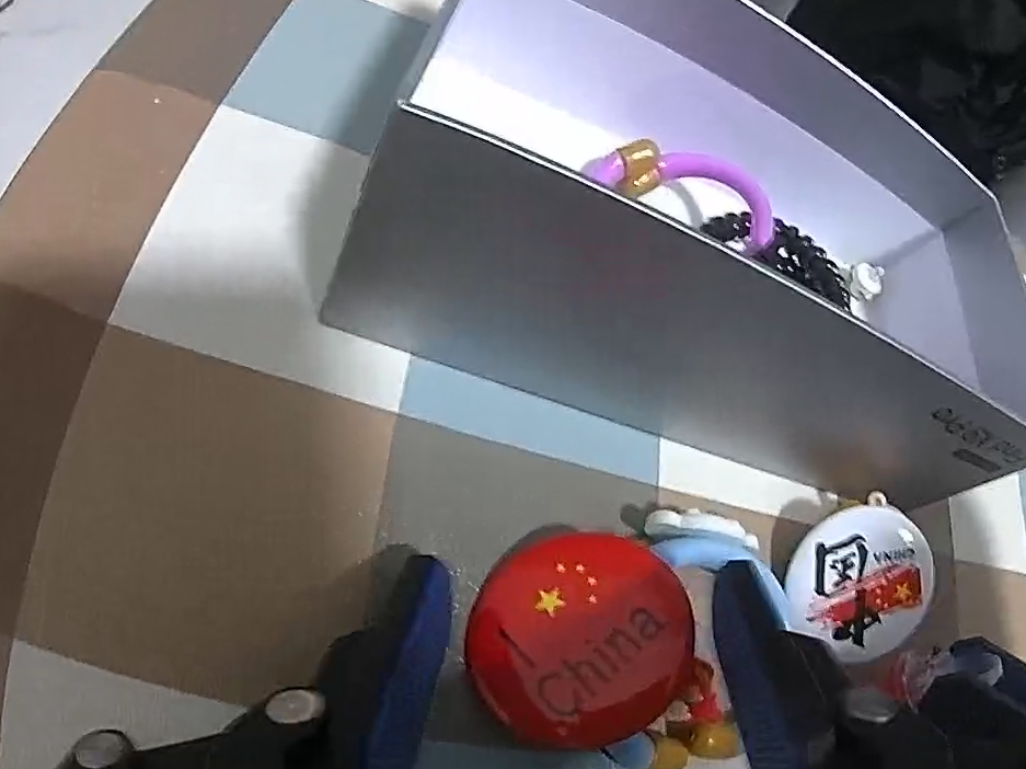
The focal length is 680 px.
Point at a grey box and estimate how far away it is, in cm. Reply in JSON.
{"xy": [576, 38], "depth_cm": 16.3}
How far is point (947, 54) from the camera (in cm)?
40.1
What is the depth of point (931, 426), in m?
0.143
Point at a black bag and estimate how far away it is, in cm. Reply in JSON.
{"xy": [995, 4], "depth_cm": 34.7}
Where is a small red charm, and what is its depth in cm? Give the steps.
Pixel: (581, 627)
Edges: (465, 641), (693, 641)
Span in pixels = 693 - 465 = 228 px
Actual span ≈ 4.0 cm
Distance = focal length × actual span / span in pixels = 680 × 4.0 / 228 = 11.9 cm
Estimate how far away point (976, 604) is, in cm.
20.4
